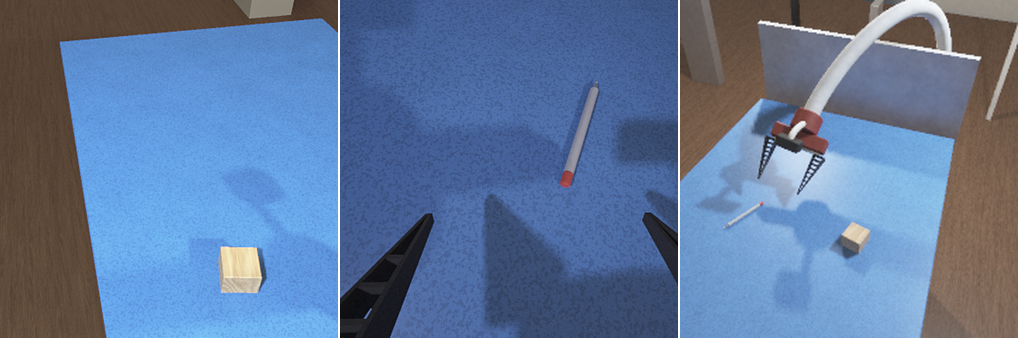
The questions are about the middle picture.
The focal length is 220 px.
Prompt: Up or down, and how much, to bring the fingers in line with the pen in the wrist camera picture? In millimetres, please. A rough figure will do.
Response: up by 7 mm

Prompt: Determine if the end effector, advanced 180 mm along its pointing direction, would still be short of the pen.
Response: nope

